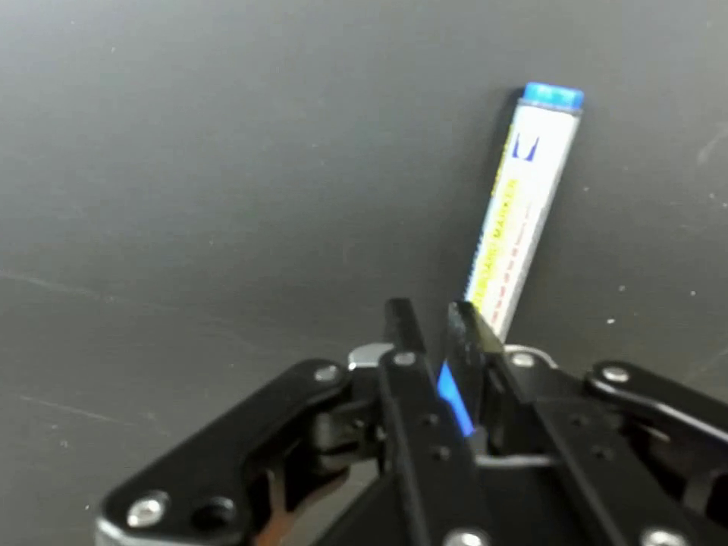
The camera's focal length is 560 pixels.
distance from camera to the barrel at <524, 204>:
176 millimetres.
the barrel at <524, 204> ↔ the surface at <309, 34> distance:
87 millimetres.
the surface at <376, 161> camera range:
191 millimetres.
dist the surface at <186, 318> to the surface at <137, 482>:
135 millimetres.
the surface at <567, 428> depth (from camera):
98 millimetres.
